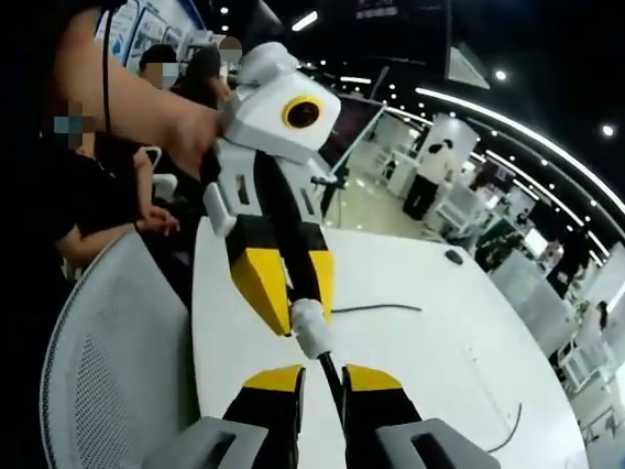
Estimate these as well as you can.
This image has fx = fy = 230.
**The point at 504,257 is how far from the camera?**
It's 1.81 meters away.

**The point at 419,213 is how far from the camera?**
It's 3.52 meters away.

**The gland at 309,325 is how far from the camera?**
It's 0.12 meters away.

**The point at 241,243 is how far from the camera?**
It's 0.12 meters away.

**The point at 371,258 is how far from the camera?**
It's 0.64 meters away.

